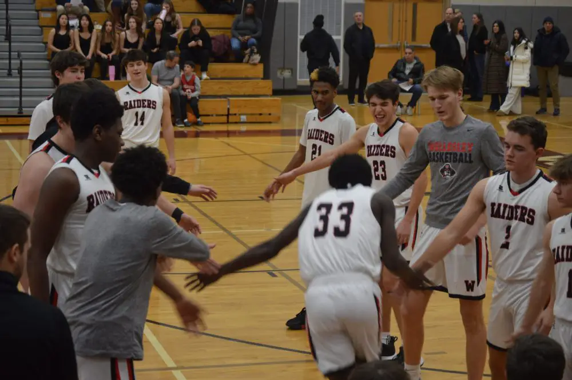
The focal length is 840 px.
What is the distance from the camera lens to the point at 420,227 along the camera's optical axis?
22.2ft

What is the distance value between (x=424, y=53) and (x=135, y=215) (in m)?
24.5

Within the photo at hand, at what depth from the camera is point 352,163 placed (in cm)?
429

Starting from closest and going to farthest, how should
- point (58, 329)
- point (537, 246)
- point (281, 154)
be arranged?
point (58, 329)
point (537, 246)
point (281, 154)

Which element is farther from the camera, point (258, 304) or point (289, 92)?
point (289, 92)

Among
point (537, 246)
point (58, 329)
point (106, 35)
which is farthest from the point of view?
point (106, 35)

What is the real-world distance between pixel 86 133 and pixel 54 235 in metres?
0.53

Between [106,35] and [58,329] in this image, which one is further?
[106,35]

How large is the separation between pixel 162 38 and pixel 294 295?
13021mm

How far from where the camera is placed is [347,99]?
25.4 meters

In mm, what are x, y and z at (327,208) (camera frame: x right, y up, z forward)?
(207, -92, 4211)

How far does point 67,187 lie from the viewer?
4.06 m

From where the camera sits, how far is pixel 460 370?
6.12 metres

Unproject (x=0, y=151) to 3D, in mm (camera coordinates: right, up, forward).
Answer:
(-5231, 714, 15453)

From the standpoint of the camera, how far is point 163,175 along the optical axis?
386cm

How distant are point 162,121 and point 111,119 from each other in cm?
595

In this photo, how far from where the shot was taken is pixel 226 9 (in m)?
22.5

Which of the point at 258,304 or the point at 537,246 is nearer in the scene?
the point at 537,246

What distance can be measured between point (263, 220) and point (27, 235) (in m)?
7.87

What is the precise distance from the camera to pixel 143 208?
3758 millimetres

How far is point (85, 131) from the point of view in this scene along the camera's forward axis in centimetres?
420

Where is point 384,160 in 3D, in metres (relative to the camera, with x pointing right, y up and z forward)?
(0.77, 0.23, 6.57)

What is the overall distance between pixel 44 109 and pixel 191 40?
1383 cm
